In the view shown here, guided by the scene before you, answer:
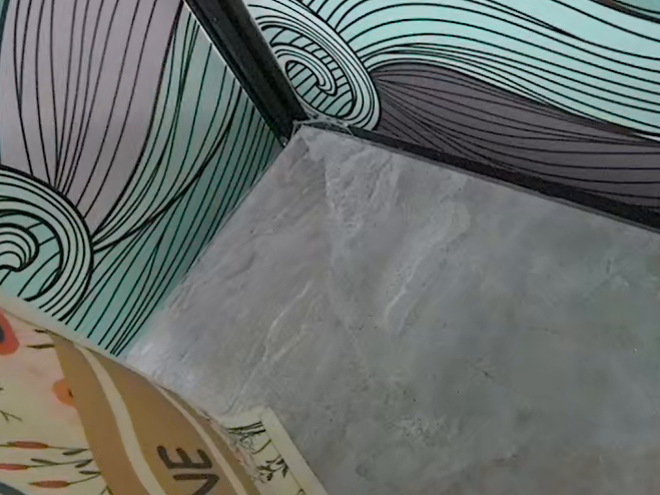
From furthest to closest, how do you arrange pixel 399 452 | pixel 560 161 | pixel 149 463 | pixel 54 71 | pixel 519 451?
pixel 54 71, pixel 560 161, pixel 399 452, pixel 519 451, pixel 149 463

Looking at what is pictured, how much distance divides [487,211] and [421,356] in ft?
0.404

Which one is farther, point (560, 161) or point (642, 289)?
point (560, 161)

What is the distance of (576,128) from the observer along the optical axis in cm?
46.8

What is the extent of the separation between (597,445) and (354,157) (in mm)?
330

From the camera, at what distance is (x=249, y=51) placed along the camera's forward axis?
2.155 ft

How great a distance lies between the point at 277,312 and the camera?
21.89 inches

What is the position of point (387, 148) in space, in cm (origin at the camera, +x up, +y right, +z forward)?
(8.3, 5.8, 62.1)

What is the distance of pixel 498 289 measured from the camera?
0.476 metres

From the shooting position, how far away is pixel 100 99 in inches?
23.45

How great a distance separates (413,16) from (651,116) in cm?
18.3

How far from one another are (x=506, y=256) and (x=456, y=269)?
0.127 feet

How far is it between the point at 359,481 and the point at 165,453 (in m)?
0.166

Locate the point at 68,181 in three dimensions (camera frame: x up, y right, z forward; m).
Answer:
(0.048, -0.204, 0.596)

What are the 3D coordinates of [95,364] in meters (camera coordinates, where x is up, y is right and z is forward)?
(-0.051, -0.102, 0.326)

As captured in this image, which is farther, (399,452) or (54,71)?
(54,71)

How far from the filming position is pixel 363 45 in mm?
563

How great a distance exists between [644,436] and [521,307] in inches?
4.72

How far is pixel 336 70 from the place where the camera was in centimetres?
61.9

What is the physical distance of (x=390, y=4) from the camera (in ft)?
1.651

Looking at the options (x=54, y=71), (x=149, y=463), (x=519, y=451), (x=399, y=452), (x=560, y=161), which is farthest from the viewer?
(x=54, y=71)

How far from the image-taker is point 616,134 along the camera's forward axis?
1.469 feet
